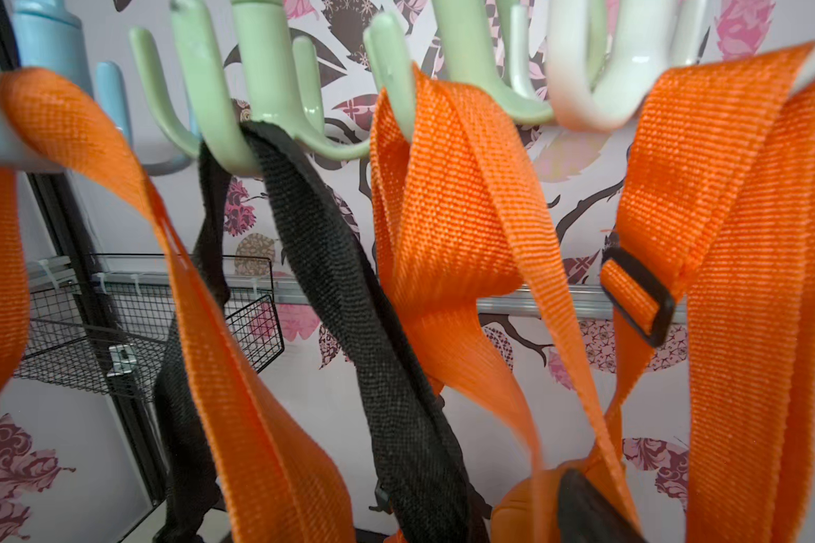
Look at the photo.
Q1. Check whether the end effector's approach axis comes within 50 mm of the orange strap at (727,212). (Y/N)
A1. N

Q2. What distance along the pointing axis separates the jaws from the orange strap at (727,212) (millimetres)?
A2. roughly 25 mm

